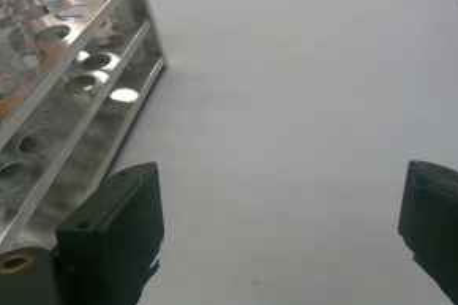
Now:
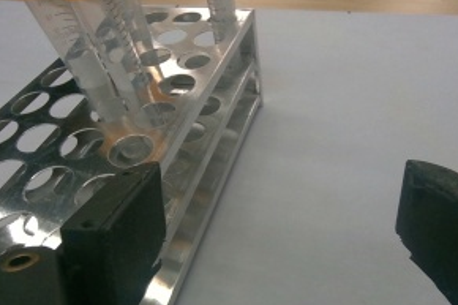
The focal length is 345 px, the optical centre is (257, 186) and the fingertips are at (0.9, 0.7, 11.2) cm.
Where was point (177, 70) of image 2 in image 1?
[55, 22]
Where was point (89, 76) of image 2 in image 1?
out of view
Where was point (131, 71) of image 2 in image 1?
[8, 26]
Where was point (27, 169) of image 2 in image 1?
out of view
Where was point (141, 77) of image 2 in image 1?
[16, 29]
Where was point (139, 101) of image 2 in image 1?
[13, 50]
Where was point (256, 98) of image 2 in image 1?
[159, 60]
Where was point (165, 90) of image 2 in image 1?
[41, 39]
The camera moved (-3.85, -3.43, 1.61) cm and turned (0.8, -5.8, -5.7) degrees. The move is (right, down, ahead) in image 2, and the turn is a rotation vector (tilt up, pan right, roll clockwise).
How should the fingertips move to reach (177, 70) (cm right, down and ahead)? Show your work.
Match in image 1: (55, 22)
Lens distortion: small
With the camera's turn undone = (55, 22) rotated by (-0.8, 5.8, 5.7) degrees = (116, 19)
Shift in x = 116 − 177 = -61 px
Pixels from centre = 116 − 257 = -141 px
Depth = (focal length × move right − pixels from centre × move ahead) / shift = (345 × (-3.85) − (-141) × 1.61) / (-61) = (-1328.25 − (-227.01)) / (-61) = -1101.24 / (-61) = 18.1 cm
Right of the camera = (x − centre x) × depth / focal length = (177 − 257) × 18.1 / 345 = -4.2 cm
Down from the camera = (y − centre y) × depth / focal length = (70 − 186) × 18.1 / 345 = -6.1 cm
From the fingertips = (right, down, depth) − fingertips = (-4.2, -6.1, 18.1) − (0.9, 0.7, 11.2) = (-5.1, -6.8, 6.9) cm
Between the fingers? no
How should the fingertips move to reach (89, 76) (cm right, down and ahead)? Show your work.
Match in image 1: out of view, so can't triangulate
Estimated depth ≈ 16.7 cm
Right of the camera = (x − centre x) × depth / focal length = (89 − 257) × 16.7 / 345 = -8.1 cm
Down from the camera = (y − centre y) × depth / focal length = (76 − 186) × 16.7 / 345 = -5.3 cm
From the fingertips = (right, down, depth) − fingertips = (-8.1, -5.3, 16.7) − (0.9, 0.7, 11.2) = (-9.0, -6.0, 5.5) cm
Between the fingers? no
